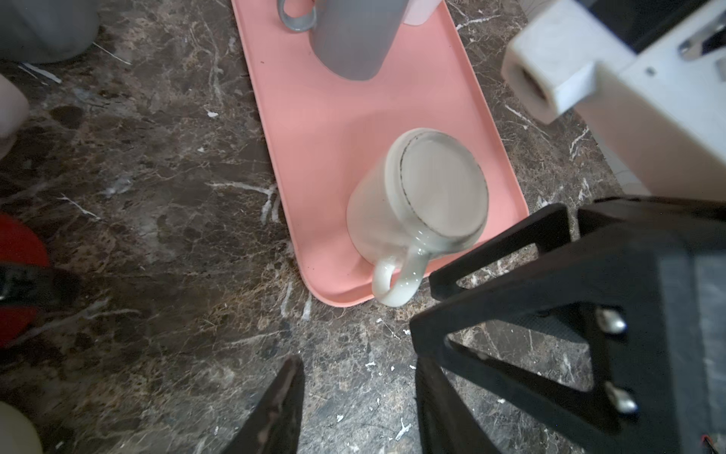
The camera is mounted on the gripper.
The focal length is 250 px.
Query: How close are the fingertips to the pink tray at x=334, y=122, distance-wise?
Result: ~20.8 centimeters
Query: how far forward must the claw go to be level with the grey mug
Result: ~20.6 centimeters
Query: Need the vertical delta between the gripper's pointing axis and the grey mug in gripper coordinates.
Result: up: 13.4 centimeters
